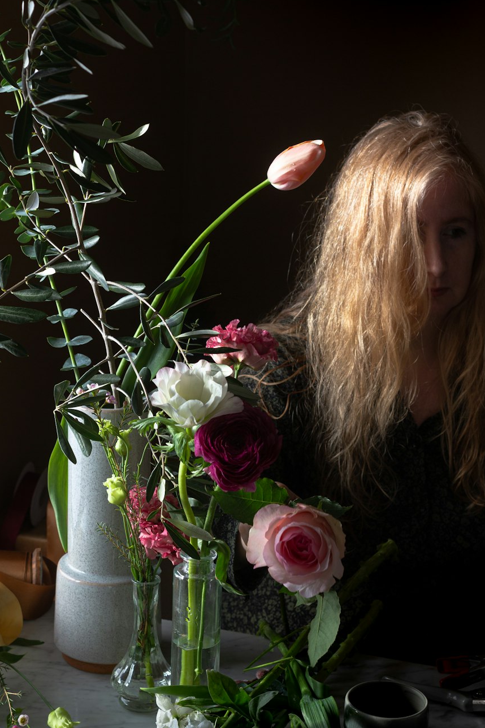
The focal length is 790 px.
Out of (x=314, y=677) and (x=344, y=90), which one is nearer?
(x=314, y=677)

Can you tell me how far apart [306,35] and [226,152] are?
46 cm

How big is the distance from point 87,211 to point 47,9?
4.11 ft

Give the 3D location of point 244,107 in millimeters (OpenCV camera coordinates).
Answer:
(7, -872, 2653)

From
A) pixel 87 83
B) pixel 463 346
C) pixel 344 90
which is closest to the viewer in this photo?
pixel 463 346

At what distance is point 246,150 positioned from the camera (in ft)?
8.78

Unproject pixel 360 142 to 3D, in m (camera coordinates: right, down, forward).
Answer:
(0.19, -0.36, 1.26)

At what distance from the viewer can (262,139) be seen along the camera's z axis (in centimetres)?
266

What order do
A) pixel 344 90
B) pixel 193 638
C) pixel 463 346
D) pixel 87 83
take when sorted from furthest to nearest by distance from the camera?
1. pixel 344 90
2. pixel 87 83
3. pixel 463 346
4. pixel 193 638

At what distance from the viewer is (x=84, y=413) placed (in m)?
0.73

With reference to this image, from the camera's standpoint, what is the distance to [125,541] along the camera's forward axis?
839mm

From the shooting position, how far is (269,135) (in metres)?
2.65

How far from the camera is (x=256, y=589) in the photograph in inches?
46.5

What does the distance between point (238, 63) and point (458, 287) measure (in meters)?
1.70

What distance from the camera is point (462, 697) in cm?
81

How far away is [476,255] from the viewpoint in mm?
1245

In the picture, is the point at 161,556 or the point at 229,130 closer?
the point at 161,556

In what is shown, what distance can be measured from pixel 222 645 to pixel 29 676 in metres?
0.22

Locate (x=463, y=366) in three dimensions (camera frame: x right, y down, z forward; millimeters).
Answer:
(357, 4, 1272)

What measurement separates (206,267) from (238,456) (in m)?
2.23

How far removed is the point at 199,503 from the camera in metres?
0.73

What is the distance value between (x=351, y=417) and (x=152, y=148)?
1441mm

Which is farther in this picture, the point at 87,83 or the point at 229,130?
the point at 229,130
